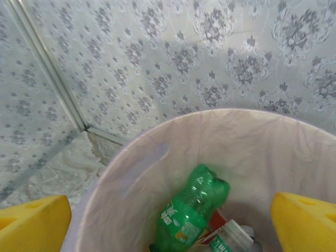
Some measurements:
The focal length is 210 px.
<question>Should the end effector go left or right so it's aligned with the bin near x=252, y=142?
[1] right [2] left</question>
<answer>[1] right</answer>
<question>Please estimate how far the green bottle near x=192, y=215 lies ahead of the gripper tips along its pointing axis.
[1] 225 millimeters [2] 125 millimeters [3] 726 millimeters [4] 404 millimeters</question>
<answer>[2] 125 millimeters</answer>
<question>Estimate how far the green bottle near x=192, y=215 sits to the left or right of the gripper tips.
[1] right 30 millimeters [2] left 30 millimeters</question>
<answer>[1] right 30 millimeters</answer>
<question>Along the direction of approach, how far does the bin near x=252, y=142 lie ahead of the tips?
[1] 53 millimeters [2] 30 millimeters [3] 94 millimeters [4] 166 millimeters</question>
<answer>[4] 166 millimeters</answer>
